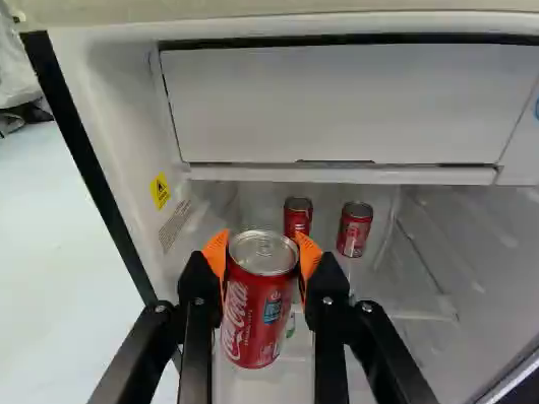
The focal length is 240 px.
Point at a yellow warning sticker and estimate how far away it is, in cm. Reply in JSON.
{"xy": [160, 189], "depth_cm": 24.9}
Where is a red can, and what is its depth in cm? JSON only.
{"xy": [246, 339], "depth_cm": 14.8}
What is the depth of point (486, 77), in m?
0.20
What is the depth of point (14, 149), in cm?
234.4
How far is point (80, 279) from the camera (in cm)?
95.6
